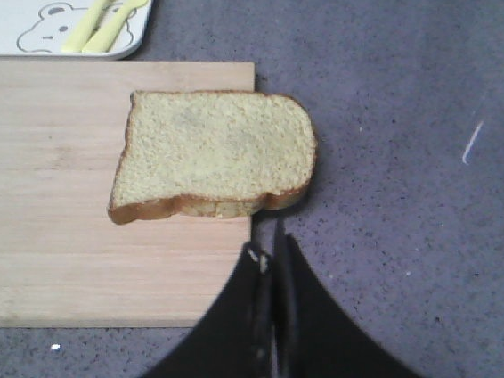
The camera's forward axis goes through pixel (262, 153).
Q1. camera frame is x forward, y left, z up. where is the bread, in centimetres?
A1. [31.6, 2.7, -0.1]

